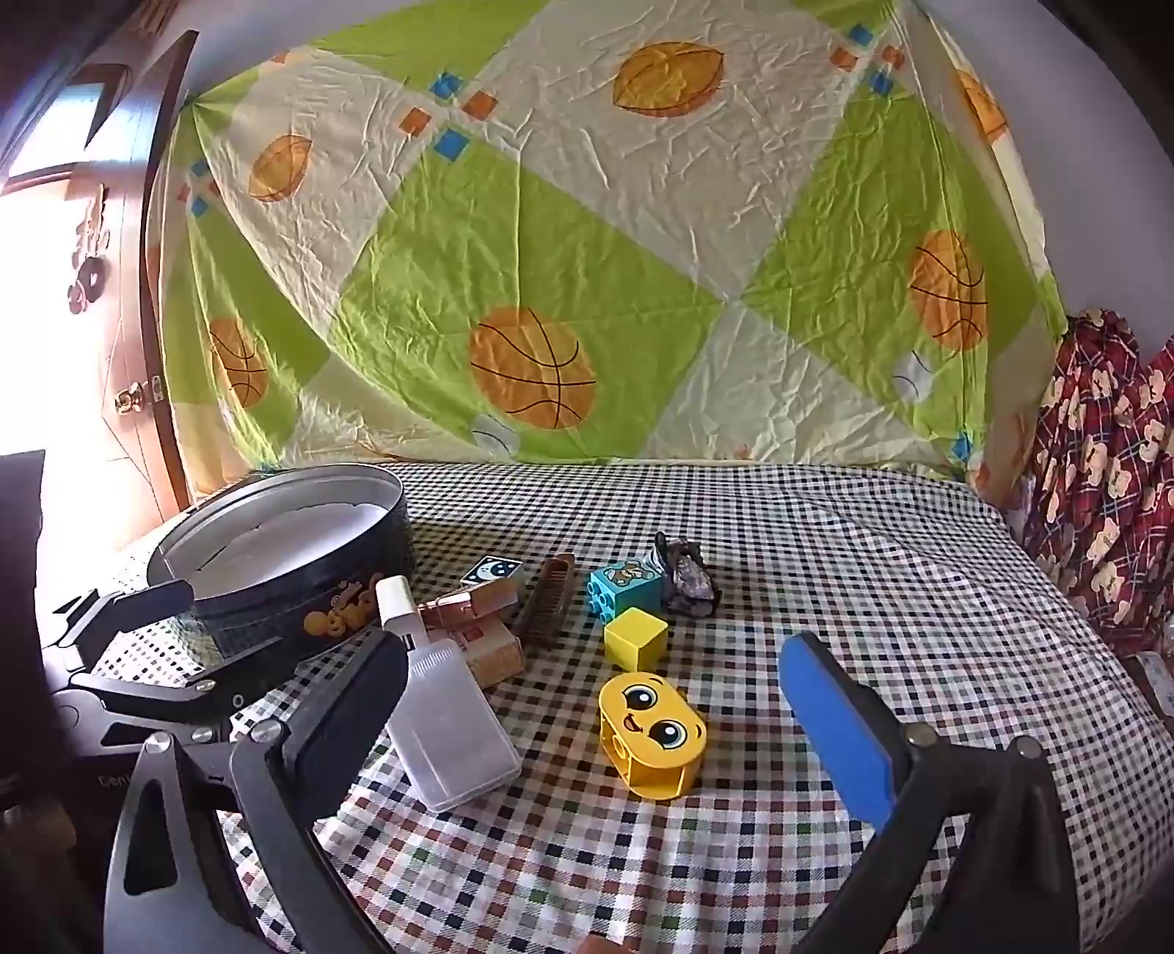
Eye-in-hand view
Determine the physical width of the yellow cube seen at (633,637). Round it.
~4 cm

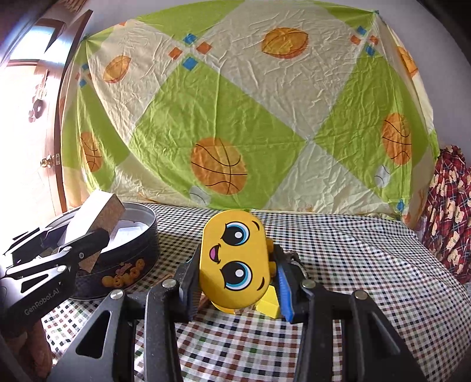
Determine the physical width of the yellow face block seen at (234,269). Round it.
~4 cm

